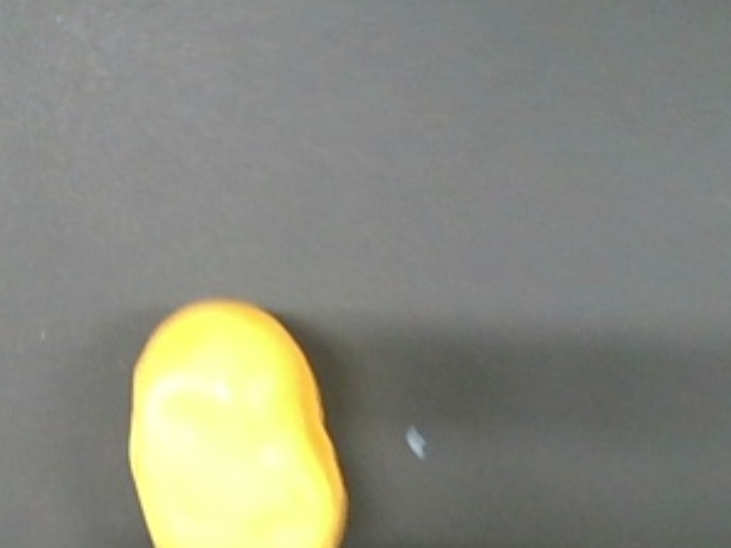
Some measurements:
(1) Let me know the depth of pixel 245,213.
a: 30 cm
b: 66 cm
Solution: a
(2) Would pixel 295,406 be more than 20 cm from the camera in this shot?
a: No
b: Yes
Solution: b
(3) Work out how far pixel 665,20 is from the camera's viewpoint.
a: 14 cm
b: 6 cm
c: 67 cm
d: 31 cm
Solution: d
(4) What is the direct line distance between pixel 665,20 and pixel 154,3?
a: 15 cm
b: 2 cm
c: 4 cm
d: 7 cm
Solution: a
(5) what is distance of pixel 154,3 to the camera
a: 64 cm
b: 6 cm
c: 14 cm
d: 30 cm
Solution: d
